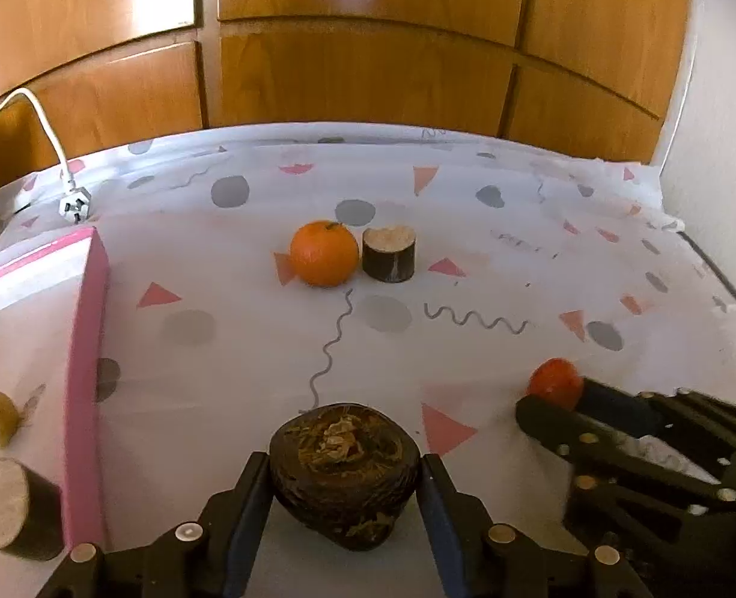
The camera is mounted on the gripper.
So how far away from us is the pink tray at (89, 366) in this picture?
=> 12.9 centimetres
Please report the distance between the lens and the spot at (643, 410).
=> 12.9 centimetres
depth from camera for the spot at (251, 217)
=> 25.9 centimetres
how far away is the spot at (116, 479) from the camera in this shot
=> 10.5 centimetres
